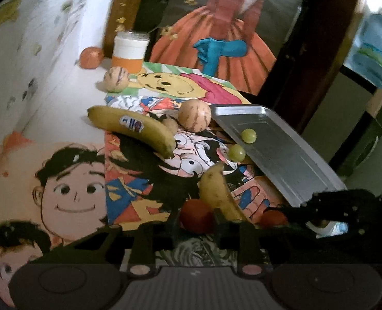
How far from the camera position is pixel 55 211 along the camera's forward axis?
134 mm

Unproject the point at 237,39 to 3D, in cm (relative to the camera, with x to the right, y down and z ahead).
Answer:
(20.4, -51.9, 72.7)

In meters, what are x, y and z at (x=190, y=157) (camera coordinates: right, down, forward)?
(-0.001, 0.003, 0.252)

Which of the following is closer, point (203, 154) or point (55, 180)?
point (55, 180)

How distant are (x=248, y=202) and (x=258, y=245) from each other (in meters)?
0.152

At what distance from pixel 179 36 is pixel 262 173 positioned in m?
0.658

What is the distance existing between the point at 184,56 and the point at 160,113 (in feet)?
1.778

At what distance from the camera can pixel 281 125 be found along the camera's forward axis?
41.7 cm

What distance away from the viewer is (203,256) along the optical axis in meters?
0.147

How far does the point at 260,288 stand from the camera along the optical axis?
42 mm

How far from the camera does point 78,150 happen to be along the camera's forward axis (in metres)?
0.200

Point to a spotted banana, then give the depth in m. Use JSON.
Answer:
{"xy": [220, 193], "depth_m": 0.168}

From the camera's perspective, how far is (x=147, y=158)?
22.5 cm

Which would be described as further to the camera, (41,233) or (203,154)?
(203,154)

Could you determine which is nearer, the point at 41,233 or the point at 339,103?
the point at 41,233

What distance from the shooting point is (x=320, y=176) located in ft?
1.043

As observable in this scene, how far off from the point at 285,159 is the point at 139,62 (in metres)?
0.393

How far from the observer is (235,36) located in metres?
0.714
